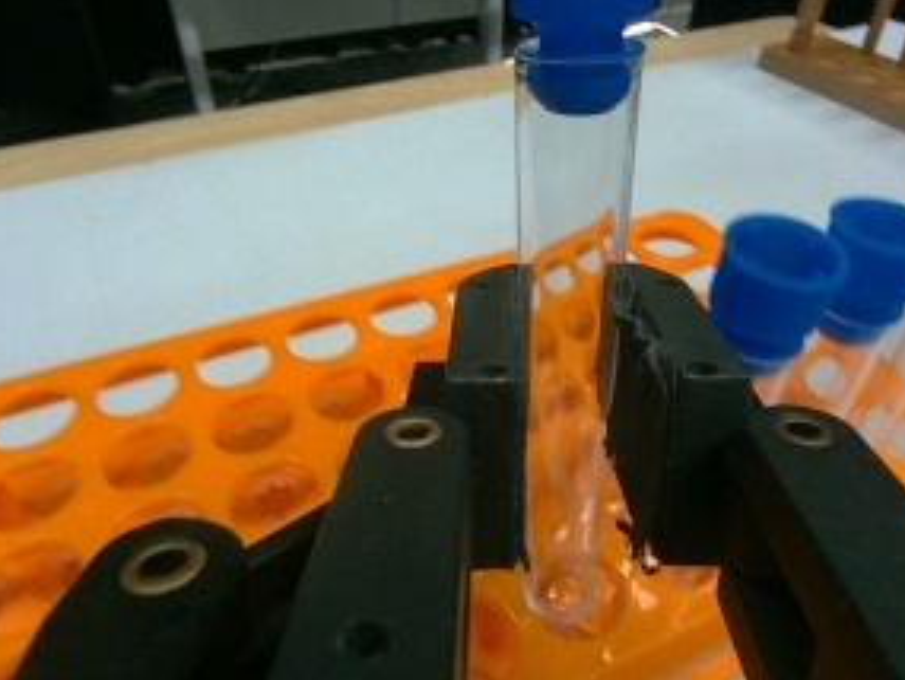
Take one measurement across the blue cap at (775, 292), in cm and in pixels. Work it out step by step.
Actual size ≈ 1.4 cm
Endpoints: (722, 259), (816, 319)
Size in pixels = sqrt((816 - 722)^2 + (319 - 259)^2) = 112 px
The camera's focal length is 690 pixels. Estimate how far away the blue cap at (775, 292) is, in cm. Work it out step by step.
Depth = focal length * actual size / size in pixels = 690 * 1.4 / 112 = 8.6 cm
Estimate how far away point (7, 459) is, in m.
0.148
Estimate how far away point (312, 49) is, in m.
2.090
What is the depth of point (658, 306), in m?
0.084
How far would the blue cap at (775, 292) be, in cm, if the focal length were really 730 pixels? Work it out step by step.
Depth = focal length * actual size / size in pixels = 730 * 1.4 / 112 = 9.1 cm
